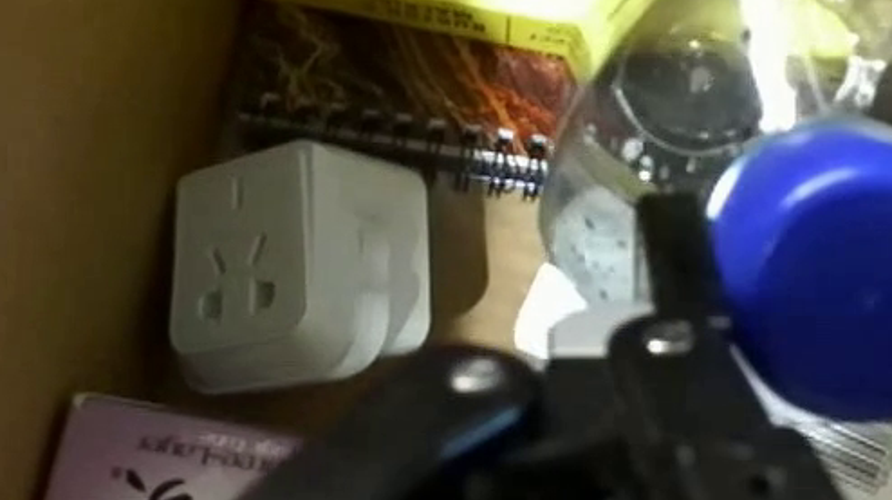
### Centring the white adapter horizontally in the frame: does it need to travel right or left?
right

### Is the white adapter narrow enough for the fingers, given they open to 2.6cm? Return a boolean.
false

